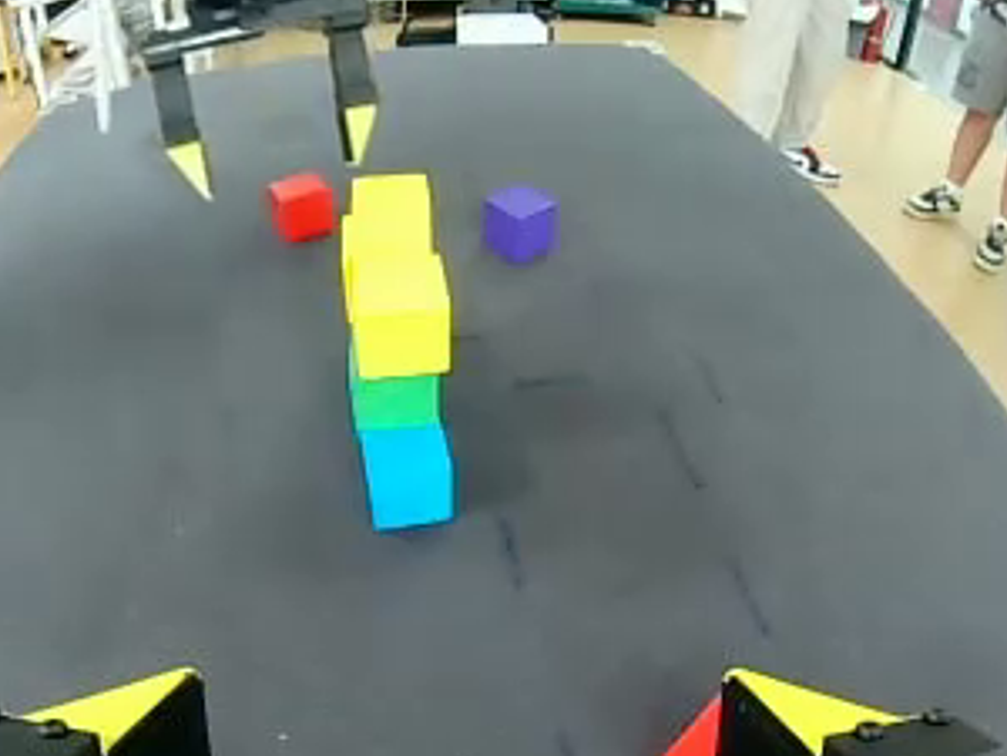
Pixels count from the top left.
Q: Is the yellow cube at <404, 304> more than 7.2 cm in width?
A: nope
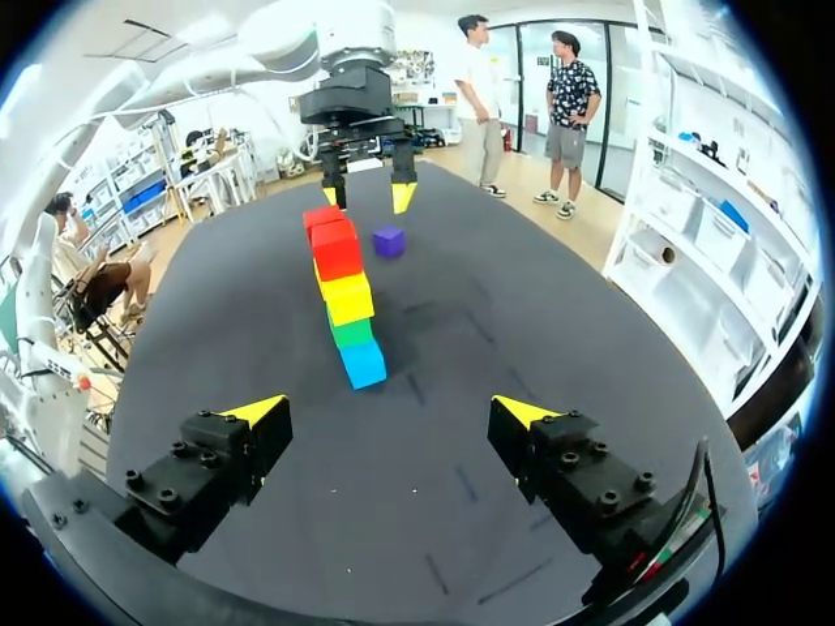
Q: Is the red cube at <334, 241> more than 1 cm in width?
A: yep
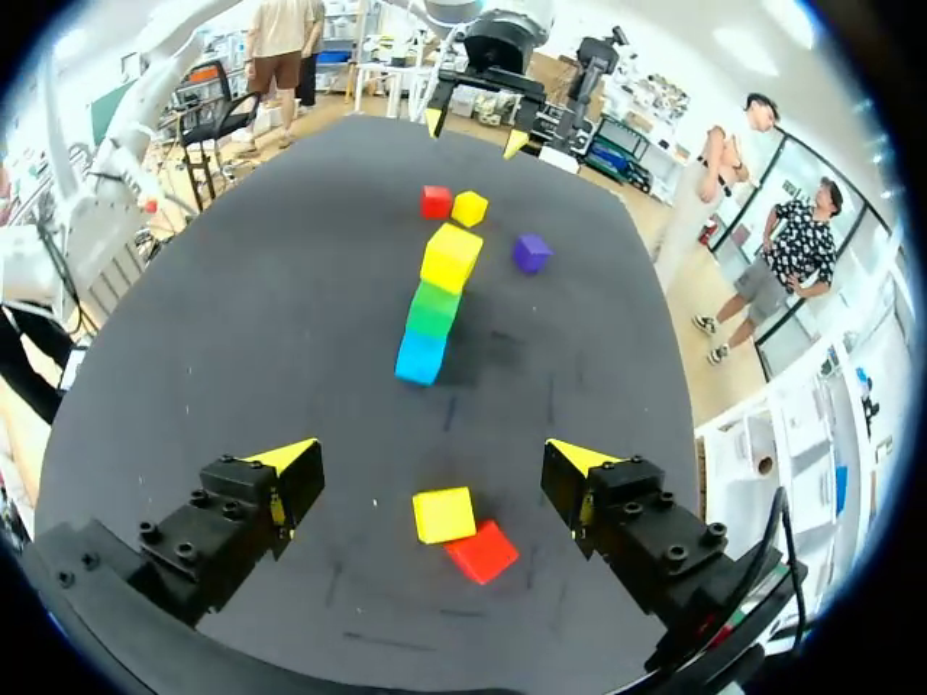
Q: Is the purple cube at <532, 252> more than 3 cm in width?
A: yep
